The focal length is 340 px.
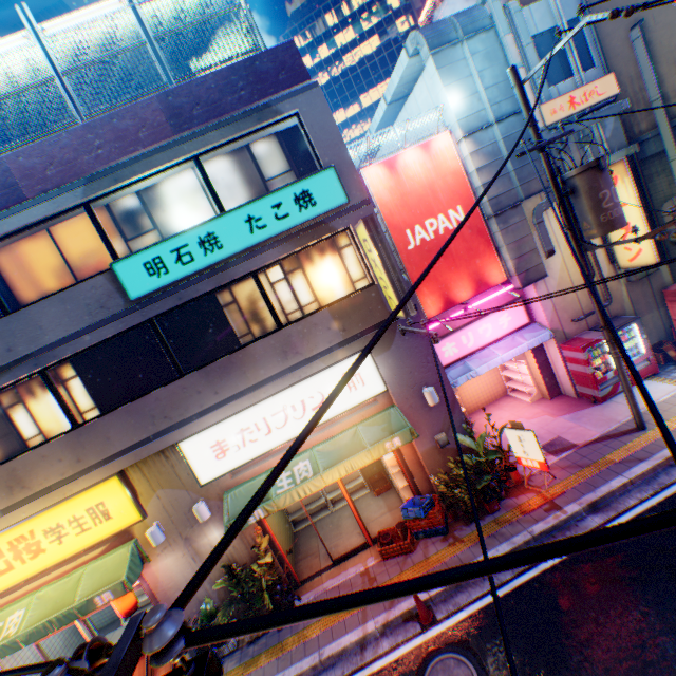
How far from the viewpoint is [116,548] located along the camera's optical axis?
28.4 feet

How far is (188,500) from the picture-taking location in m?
8.88

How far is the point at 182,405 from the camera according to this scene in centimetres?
838

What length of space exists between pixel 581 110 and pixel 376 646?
1597 cm

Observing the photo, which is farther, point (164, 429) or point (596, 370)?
point (596, 370)

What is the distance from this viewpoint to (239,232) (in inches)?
321

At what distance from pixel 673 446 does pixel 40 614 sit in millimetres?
12193

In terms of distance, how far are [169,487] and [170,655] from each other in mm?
9278

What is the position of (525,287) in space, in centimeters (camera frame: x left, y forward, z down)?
(-653, 1177, -175)

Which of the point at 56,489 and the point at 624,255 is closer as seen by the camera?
the point at 56,489

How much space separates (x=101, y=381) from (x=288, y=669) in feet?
26.5

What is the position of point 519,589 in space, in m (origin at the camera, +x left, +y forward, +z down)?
(-3.81, 7.11, 5.30)

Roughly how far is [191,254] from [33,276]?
13.1 ft

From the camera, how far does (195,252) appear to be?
8070 mm

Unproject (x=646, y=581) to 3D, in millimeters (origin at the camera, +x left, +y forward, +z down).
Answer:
(-5716, 6254, 4505)

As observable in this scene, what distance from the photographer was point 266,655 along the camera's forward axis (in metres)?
8.04

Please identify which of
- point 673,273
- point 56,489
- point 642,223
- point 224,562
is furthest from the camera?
point 673,273

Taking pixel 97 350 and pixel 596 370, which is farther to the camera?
pixel 596 370

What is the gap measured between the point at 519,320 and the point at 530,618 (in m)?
8.49

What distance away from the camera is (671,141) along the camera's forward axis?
454 inches

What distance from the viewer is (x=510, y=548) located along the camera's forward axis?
782 cm

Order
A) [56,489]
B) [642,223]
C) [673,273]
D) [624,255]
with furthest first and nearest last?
[673,273]
[624,255]
[642,223]
[56,489]

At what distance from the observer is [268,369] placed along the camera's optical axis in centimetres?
861
